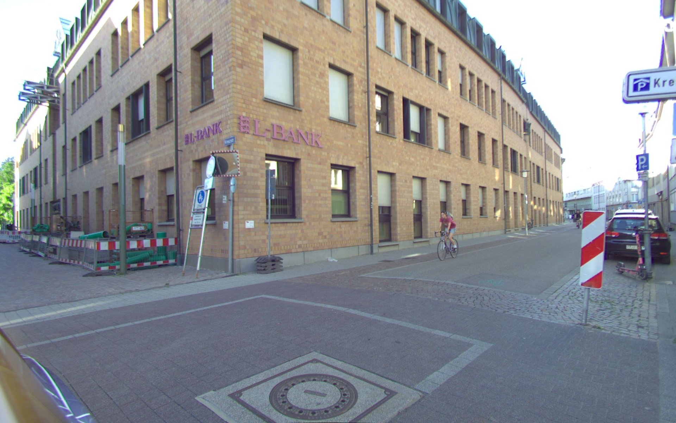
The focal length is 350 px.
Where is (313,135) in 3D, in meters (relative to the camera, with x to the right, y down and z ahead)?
(-0.67, -2.59, 12.49)

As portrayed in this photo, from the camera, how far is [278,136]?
37.4 feet

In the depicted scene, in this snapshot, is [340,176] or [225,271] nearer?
[225,271]

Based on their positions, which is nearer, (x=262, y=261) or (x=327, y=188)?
(x=262, y=261)

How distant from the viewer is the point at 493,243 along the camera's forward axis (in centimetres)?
1990

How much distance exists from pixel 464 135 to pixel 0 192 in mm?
94819

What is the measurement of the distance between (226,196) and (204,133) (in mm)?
2703

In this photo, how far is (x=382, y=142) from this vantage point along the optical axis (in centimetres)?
1572

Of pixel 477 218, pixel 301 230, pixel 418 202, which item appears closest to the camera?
pixel 301 230

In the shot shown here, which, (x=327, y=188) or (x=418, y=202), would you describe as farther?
(x=418, y=202)

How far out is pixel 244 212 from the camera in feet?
33.9

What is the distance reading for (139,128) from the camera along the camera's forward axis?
1625cm

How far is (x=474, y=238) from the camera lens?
908 inches

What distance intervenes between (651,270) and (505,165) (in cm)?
2372

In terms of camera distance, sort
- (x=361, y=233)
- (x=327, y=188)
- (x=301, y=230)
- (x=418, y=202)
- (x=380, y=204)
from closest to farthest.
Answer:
(x=301, y=230), (x=327, y=188), (x=361, y=233), (x=380, y=204), (x=418, y=202)

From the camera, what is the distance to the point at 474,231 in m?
23.2

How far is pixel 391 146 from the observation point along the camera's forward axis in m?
16.3

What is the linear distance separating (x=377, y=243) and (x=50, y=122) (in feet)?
103

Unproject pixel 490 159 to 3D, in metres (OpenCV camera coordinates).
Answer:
(11.77, -3.67, 26.16)

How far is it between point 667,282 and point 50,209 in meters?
38.4

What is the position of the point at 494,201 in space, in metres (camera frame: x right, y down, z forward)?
(12.21, -0.62, 26.54)

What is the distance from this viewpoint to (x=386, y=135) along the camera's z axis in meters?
15.9

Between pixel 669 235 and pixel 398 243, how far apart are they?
29.9ft
